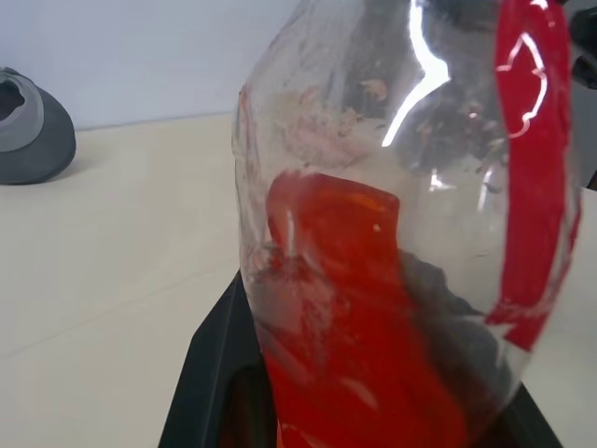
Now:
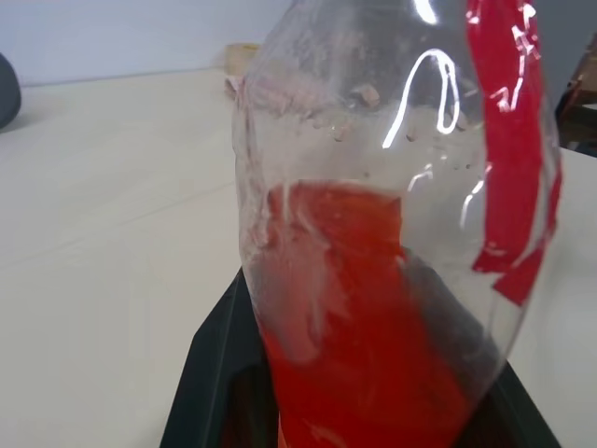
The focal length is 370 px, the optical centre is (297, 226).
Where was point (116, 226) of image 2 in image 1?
[158, 289]
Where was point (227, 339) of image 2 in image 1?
on the gripper
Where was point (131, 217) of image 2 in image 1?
[174, 278]
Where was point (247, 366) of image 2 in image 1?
on the gripper
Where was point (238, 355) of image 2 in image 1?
on the gripper
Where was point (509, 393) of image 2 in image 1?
on the gripper
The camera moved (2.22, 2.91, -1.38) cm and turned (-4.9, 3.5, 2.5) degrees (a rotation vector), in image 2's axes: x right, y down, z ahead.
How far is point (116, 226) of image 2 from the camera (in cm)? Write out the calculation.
Same point in image 1: (158, 289)
Lens distortion: small
Without the rotation = (158, 289) rotated by (4.9, -3.5, -2.5) degrees = (136, 265)
Parallax in y = 265 - 226 = 39 px
Pixels from centre = 265 - 226 = 39 px
Depth = (focal length * move down - pixels from centre * move ahead) / parallax = (370 * 2.91 - 39 * (-1.38)) / 39 = (1076.7 - (-53.82)) / 39 = 1130.52 / 39 = 29.0 cm
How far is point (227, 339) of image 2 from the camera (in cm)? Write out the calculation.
Same point in image 1: it moves with the camera, so can't triangulate
Depth by eye ≈ 6.3 cm
